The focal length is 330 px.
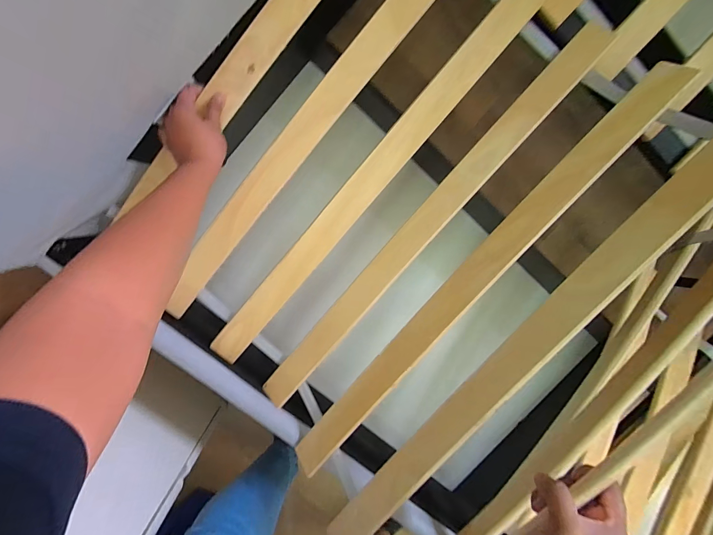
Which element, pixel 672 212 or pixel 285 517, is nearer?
pixel 672 212

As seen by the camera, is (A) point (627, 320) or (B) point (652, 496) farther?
(B) point (652, 496)

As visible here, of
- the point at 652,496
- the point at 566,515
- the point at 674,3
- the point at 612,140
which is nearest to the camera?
the point at 566,515

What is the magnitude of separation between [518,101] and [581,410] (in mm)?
455

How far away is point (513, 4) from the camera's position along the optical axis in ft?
1.46

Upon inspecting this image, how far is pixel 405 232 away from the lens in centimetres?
50.9

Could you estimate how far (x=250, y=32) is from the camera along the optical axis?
17.43 inches

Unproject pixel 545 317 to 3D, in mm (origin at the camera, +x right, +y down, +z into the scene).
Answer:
(221, 60, 388)

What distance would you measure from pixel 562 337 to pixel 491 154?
0.865ft

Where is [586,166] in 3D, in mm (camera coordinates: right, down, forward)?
(285, -125, 411)

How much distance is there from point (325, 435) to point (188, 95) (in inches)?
20.75

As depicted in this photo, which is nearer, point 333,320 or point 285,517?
point 333,320

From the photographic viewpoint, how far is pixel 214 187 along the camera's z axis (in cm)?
71.6

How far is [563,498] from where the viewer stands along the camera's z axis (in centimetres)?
30.7

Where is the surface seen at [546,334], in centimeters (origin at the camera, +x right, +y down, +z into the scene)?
(21.6, 7.7, 37.7)

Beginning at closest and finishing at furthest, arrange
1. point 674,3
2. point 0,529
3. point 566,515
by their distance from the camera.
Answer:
point 0,529
point 566,515
point 674,3

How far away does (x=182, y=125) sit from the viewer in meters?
0.41

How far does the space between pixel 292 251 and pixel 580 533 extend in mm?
456

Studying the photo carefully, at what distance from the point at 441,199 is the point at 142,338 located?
0.41 meters

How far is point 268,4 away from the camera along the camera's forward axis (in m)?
0.44

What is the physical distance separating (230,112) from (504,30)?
1.297 ft

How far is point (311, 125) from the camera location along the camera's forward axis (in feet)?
1.56

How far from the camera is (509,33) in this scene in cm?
45.5
